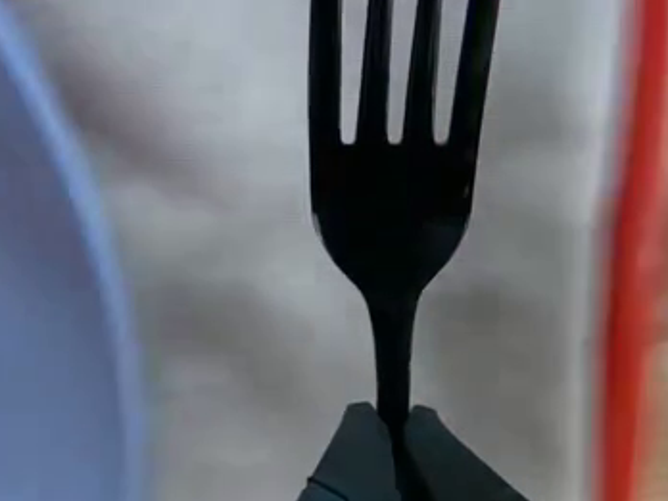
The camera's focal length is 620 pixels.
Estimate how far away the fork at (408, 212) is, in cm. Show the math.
Real size ≈ 2.6 cm
Opposite edges: (314, 209), (469, 214)
Apparent size = sqrt((469 - 314)^2 + (214 - 209)^2) = 155 px
Distance = focal length * real size / apparent size = 620 * 2.6 / 155 = 10.4 cm
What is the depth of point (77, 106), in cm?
12.0
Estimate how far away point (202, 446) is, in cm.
13.3
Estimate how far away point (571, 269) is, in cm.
13.1
